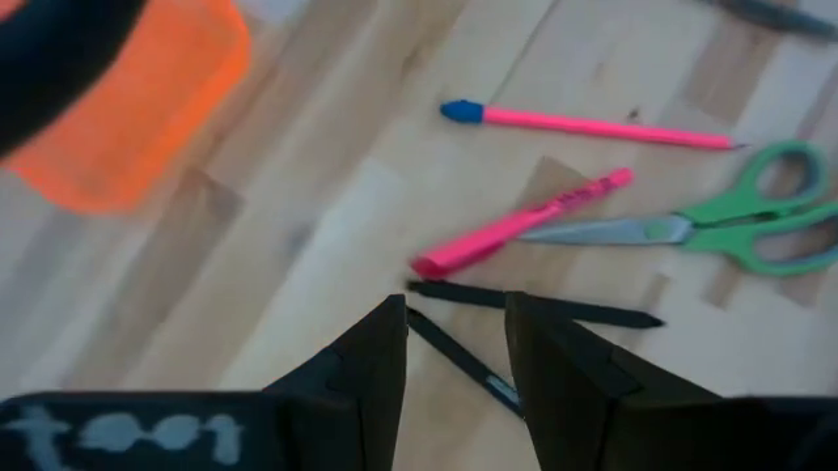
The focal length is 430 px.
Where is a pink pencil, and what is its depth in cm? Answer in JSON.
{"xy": [466, 111], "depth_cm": 24.2}
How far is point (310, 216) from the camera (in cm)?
24.1
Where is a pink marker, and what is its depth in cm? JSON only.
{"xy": [449, 257], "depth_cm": 23.2}
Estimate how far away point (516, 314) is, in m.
0.094
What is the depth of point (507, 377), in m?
0.235
